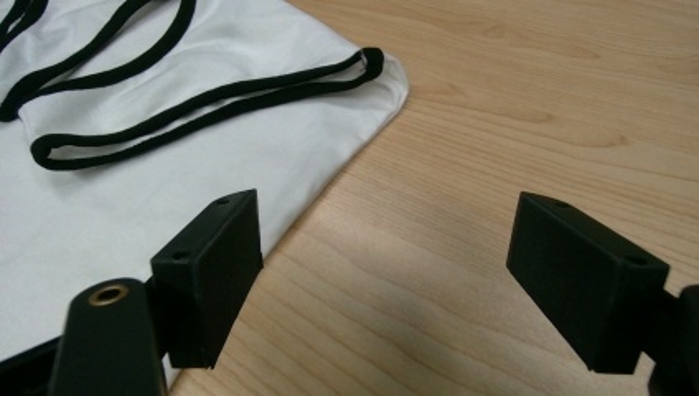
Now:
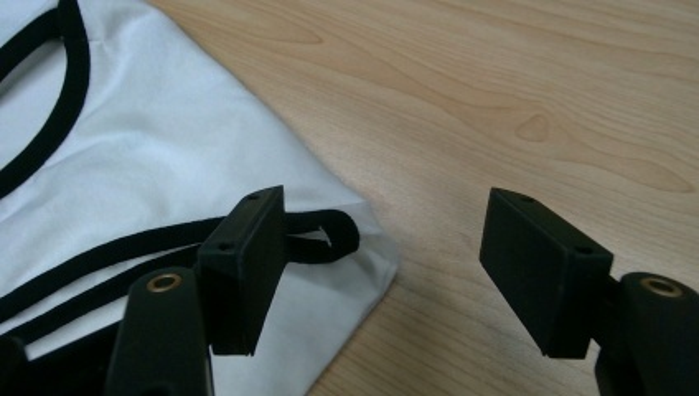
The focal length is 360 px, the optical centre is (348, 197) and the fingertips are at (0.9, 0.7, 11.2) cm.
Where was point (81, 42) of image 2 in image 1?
out of view
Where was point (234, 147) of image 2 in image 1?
[295, 41]
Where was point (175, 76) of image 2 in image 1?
[254, 4]
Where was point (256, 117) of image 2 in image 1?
[310, 21]
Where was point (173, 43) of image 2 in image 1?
out of view
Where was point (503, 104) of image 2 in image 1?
[474, 21]
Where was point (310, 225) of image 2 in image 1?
[350, 60]
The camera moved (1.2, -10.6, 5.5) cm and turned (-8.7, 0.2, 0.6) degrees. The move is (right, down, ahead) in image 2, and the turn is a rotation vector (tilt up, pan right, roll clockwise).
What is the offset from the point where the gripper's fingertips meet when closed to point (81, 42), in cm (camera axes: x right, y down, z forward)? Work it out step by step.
Same point in image 1: out of view, so can't triangulate
Depth by eye ≈ 17.2 cm
Right of the camera ≈ -12.9 cm
Down from the camera ≈ -7.5 cm
Offset = (right, down, depth) − fingertips = (-12.9, -7.5, 17.2) − (0.9, 0.7, 11.2) = (-13.8, -8.2, 6.0) cm
Between the fingers? no
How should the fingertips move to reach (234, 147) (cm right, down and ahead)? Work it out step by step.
Same point in image 1: (295, 41)
Lens distortion: small
Without the rotation = (295, 41) rotated by (8.7, -0.2, -0.6) degrees = (287, -29)
Parallax in y = -29 − 147 = -176 px
Pixels from centre = -29 − 197 = -226 px
Depth = (focal length × move down − pixels from centre × move ahead) ÷ parallax = (360 × (-10.6) − (-226) × 5.5) ÷ (-176) = (-3816 − (-1243)) ÷ (-176) = -2573 ÷ (-176) = 14.6 cm
Right of the camera = (x − centre x) × depth ÷ focal length = (234 − 348) × 14.6 ÷ 360 = -4.6 cm
Down from the camera = (y − centre y) × depth ÷ focal length = (147 − 197) × 14.6 ÷ 360 = -2.0 cm
Offset = (right, down, depth) − fingertips = (-4.6, -2.0, 14.6) − (0.9, 0.7, 11.2) = (-5.5, -2.7, 3.4) cm
Between the fingers? no
